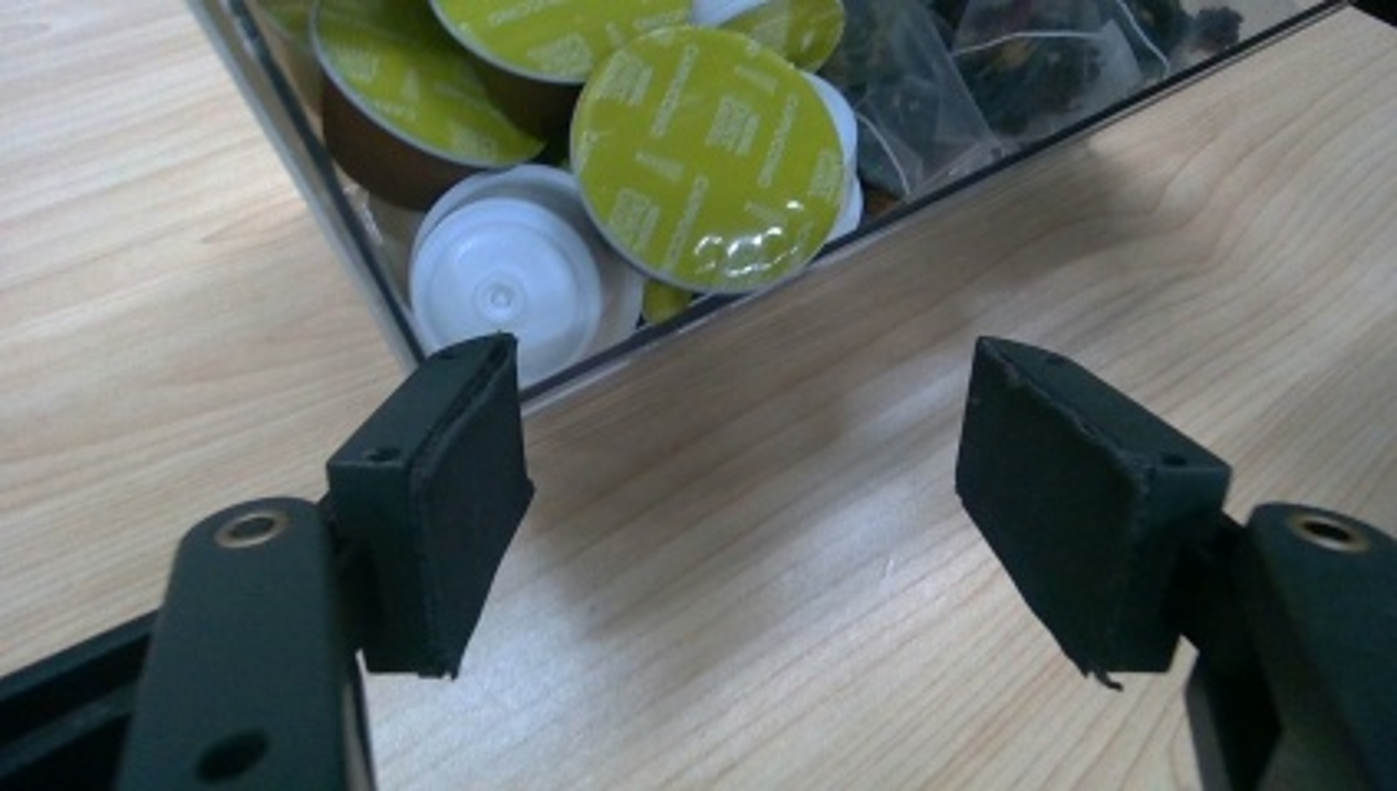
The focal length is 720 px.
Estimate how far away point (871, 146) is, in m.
0.19
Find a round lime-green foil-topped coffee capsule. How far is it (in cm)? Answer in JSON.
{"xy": [706, 140], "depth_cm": 13.2}
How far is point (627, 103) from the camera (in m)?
0.13
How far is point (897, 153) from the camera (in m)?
0.19
